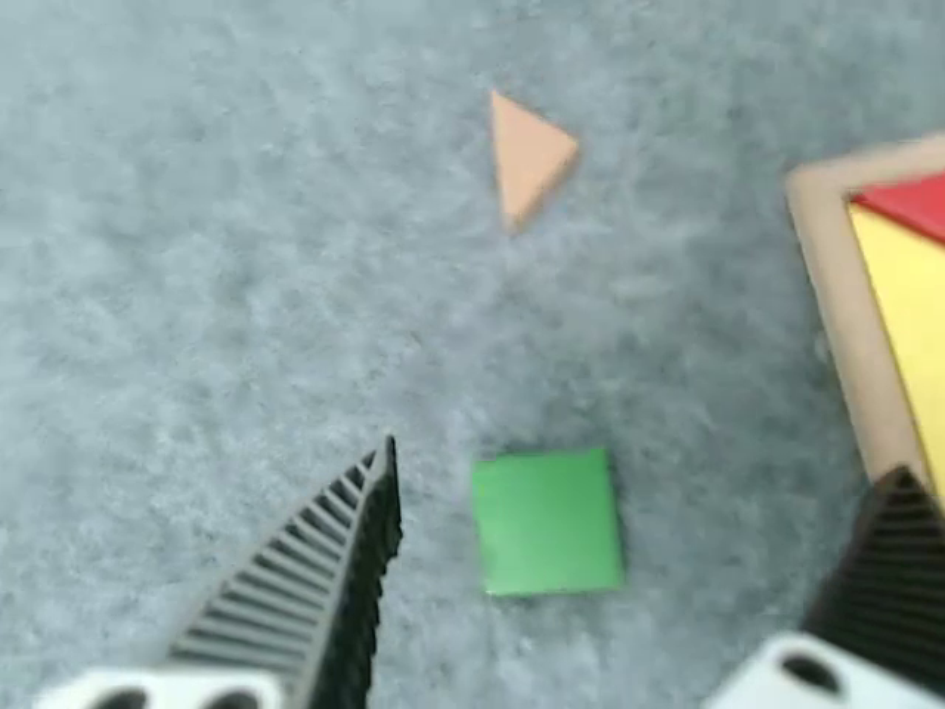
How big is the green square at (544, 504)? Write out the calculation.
Physical size: about 3.4 cm
Opposite edges: (540, 455), (553, 591)
Apparent size = sqrt((553 - 540)^2 + (591 - 455)^2) = 137 px
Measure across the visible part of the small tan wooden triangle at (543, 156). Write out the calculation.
Physical size: about 2.2 cm
Opposite edges: (496, 160), (575, 155)
Apparent size = sqrt((575 - 496)^2 + (160 - 155)^2) = 79 px
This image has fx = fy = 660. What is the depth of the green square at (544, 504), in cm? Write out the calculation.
Depth = focal length * physical size / apparent size = 660 * 3.4 / 137 = 16.4 cm
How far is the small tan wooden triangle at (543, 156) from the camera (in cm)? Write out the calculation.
Depth = focal length * physical size / apparent size = 660 * 2.2 / 79 = 18.4 cm
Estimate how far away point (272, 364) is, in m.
0.198
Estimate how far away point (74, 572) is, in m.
0.203
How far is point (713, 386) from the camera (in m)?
0.172
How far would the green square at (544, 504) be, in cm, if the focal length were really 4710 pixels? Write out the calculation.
Depth = focal length * physical size / apparent size = 4710 * 3.4 / 137 = 116.9 cm
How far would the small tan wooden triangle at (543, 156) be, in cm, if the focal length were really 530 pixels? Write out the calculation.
Depth = focal length * physical size / apparent size = 530 * 2.2 / 79 = 14.8 cm
